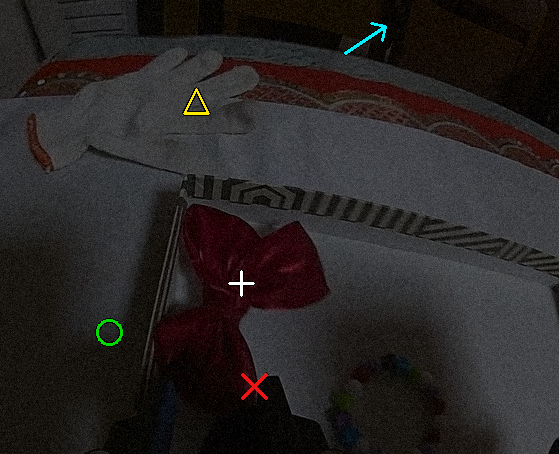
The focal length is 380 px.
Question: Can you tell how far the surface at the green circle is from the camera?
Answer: Roughly 0.179 metres.

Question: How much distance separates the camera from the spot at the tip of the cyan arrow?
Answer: Roughly 0.727 metres from the viewpoint.

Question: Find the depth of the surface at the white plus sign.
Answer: It's roughly 0.188 metres from the lens.

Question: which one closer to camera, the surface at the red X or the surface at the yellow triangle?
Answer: The surface at the red X is closest.

